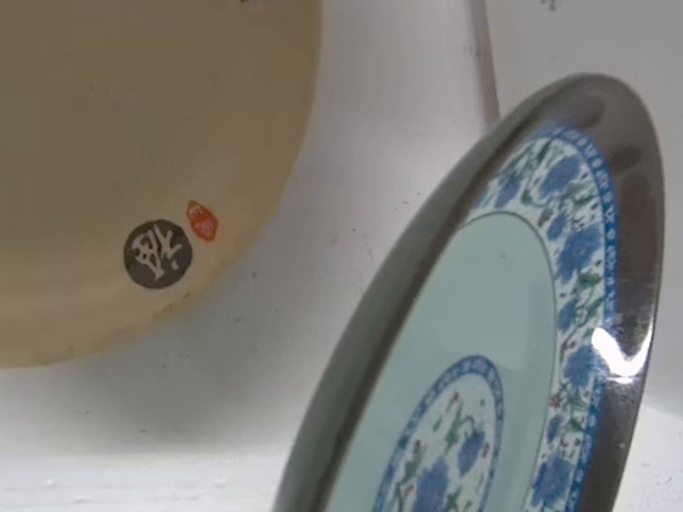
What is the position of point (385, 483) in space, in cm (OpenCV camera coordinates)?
(0.7, 3.8, 12.7)

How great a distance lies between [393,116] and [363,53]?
2.1 cm

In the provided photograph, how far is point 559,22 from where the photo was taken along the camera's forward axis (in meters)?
0.22

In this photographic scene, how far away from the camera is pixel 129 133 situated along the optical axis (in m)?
0.18

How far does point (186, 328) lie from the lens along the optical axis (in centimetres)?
19.4

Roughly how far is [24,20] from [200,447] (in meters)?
0.12

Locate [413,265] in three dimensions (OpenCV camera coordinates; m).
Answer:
(0.008, 0.001, 0.093)

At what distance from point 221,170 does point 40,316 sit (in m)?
0.06

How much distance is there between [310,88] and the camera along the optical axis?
19.0cm

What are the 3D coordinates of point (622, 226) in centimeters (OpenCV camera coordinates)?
(5.8, -0.5, 16.3)

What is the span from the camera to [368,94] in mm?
225

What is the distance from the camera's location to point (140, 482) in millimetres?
189

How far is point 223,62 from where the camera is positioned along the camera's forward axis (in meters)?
0.19

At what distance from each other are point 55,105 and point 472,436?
117 millimetres

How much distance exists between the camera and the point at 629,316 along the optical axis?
0.18m

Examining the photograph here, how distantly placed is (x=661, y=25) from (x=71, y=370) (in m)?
0.17

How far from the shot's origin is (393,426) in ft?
0.41

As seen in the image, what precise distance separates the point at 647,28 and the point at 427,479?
0.404ft
